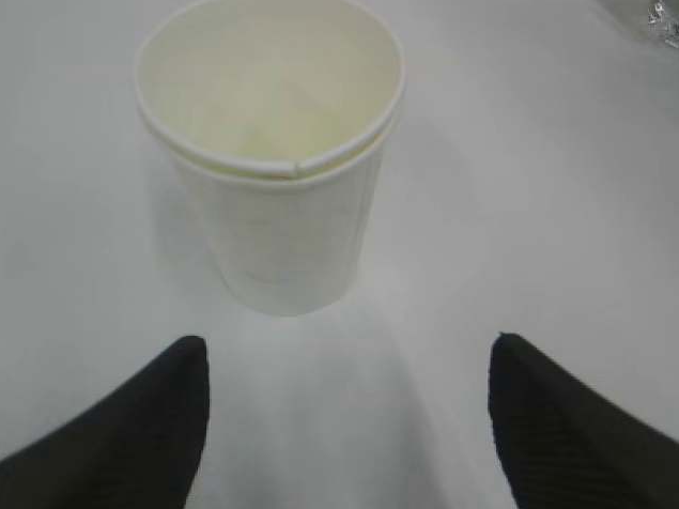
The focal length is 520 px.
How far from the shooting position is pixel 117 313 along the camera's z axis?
187 millimetres

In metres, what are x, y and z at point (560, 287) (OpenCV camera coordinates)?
(0.082, 0.012, 0.196)

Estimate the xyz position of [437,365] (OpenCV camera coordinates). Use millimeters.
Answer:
(33, 37, 178)

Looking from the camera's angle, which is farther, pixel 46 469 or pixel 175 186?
pixel 175 186

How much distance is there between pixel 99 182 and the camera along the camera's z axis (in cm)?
22.3

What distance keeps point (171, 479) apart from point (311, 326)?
0.293ft

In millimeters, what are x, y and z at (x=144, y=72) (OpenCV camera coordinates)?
(-48, -45, 129)

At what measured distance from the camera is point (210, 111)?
162 millimetres

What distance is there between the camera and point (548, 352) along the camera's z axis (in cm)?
18.1

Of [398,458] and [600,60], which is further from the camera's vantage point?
[600,60]

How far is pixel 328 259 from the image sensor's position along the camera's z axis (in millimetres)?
157

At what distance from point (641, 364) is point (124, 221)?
0.641 ft

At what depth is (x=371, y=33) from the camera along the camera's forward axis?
146 mm

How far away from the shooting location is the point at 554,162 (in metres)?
0.235

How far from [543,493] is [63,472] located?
0.253 ft

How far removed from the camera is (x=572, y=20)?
303 millimetres

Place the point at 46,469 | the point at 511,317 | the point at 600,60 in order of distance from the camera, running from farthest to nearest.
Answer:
the point at 600,60
the point at 511,317
the point at 46,469

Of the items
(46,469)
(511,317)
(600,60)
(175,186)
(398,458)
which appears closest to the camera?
(46,469)

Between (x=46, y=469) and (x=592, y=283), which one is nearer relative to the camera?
(x=46, y=469)

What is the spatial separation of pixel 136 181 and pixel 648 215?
0.700 ft

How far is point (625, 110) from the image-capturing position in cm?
25.6

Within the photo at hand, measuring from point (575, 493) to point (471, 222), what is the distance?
0.142m

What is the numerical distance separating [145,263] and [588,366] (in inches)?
6.33
